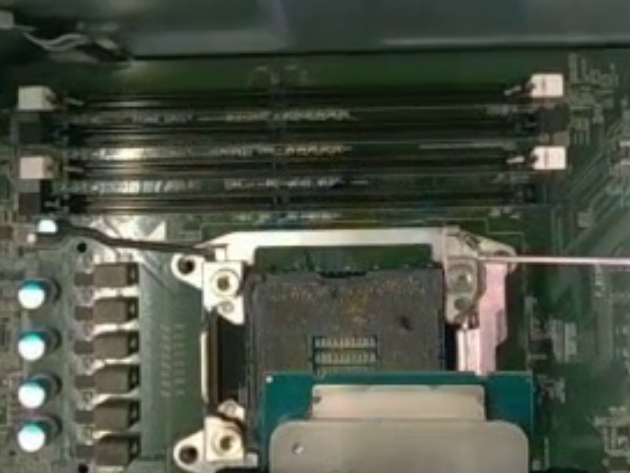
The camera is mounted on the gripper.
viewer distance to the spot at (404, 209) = 274 millimetres.
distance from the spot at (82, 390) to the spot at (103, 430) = 14 millimetres.
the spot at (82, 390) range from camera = 281 millimetres.
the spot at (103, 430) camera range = 276 millimetres.
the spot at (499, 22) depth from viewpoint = 244 millimetres.
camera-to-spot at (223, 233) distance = 278 millimetres.
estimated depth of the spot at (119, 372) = 275 millimetres.
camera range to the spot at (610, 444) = 275 millimetres.
